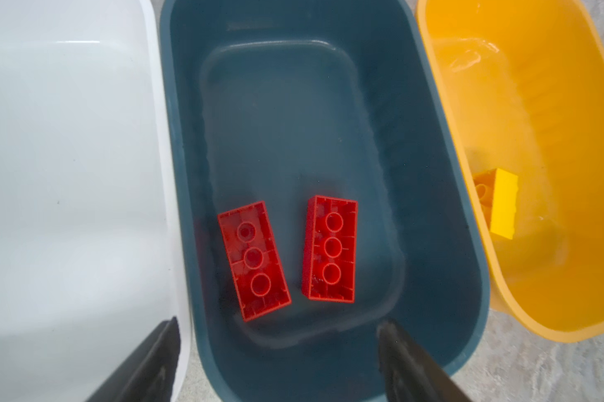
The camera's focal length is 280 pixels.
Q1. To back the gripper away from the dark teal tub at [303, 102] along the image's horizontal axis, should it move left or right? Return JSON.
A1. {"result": "left"}

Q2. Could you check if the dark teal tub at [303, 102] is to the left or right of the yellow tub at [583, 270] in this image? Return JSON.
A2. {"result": "left"}

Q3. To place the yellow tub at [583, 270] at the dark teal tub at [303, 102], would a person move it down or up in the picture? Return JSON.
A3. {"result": "up"}

